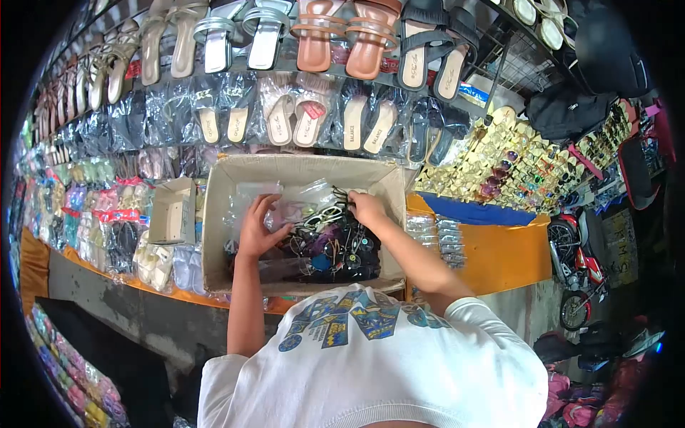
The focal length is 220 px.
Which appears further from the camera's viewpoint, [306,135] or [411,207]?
[411,207]

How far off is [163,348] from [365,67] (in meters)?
2.053

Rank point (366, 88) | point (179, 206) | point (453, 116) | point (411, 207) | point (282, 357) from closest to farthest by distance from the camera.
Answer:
point (282, 357)
point (366, 88)
point (453, 116)
point (179, 206)
point (411, 207)

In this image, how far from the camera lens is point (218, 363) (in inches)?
11.00

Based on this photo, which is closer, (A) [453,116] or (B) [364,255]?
(A) [453,116]

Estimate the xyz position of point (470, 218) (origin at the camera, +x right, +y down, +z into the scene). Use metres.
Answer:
(0.656, -0.008, 1.030)

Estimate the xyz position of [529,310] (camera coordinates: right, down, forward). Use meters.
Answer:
(2.047, 1.011, 1.642)

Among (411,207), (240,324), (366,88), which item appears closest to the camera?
(240,324)

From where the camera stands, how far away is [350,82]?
1.476 feet

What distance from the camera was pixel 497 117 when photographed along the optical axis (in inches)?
24.44

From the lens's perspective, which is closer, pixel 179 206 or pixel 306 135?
pixel 306 135

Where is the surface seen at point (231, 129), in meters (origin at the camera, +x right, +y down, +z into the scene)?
(-0.306, -0.243, 0.495)

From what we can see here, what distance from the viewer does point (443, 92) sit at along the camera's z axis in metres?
0.369

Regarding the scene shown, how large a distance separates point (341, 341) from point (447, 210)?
3.085ft

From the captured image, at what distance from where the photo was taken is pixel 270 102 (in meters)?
0.443

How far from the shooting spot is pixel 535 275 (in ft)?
3.795

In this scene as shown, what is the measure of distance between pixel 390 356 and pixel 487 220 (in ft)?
3.768

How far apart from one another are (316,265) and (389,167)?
1.190ft

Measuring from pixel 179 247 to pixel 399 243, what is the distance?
778mm

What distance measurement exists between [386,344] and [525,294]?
98.29 inches

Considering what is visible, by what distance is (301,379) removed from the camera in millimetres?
179

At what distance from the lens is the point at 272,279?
1.891ft

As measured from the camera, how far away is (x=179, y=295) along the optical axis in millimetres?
655
